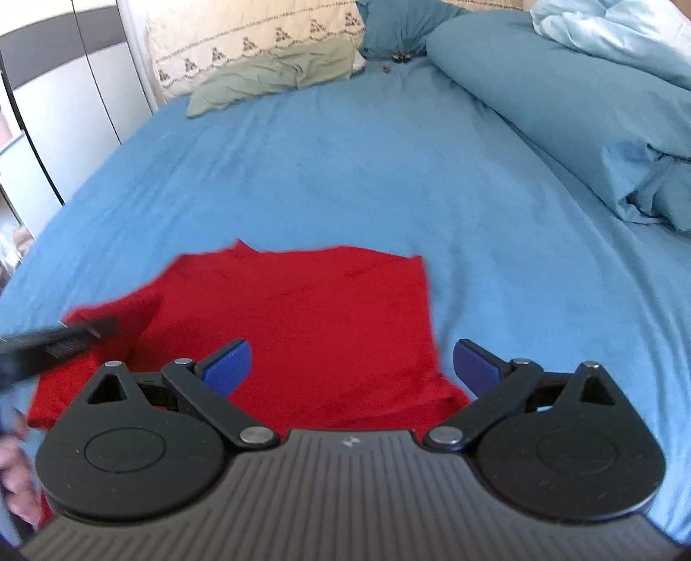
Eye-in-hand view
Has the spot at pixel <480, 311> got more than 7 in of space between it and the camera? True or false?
true
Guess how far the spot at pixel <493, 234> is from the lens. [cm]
~36.6 cm
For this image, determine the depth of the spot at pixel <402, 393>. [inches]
~9.7 in
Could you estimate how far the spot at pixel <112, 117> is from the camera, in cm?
~108.1 cm
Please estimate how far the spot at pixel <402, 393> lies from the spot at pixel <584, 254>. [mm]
~279 mm
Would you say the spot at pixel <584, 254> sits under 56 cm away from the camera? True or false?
true
